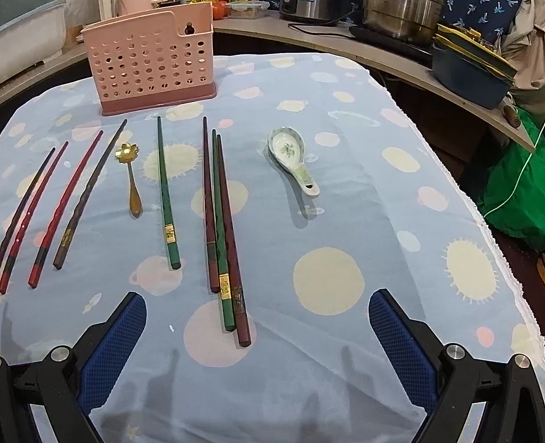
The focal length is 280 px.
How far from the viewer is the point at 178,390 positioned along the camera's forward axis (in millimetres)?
137

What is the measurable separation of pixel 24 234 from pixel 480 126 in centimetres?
95.4

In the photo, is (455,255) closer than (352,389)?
No

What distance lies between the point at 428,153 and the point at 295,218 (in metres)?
0.226

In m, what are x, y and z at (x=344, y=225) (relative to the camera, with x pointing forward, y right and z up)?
(0.224, 0.060, -0.003)

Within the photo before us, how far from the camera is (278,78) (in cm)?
42.1

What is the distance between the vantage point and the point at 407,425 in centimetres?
12.0

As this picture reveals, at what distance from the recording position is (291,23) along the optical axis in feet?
2.607

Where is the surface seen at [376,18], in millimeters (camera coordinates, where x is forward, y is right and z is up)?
(641, 331, 623)

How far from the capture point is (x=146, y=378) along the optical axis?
139mm

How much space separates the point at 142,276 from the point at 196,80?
0.299 meters

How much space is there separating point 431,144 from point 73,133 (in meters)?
0.866

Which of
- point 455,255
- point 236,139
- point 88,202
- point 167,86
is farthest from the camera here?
point 167,86

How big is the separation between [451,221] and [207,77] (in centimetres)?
36.6

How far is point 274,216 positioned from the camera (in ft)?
0.761

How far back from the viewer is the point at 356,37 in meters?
0.713

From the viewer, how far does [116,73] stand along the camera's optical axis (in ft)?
1.005

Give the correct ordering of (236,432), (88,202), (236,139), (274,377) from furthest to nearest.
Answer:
(236,139)
(88,202)
(274,377)
(236,432)

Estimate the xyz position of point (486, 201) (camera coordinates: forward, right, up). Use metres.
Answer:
(0.606, 0.604, 0.054)

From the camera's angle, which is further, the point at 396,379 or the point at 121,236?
the point at 121,236

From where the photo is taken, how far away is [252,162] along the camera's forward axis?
28.0 cm

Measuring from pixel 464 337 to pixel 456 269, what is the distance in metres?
0.062
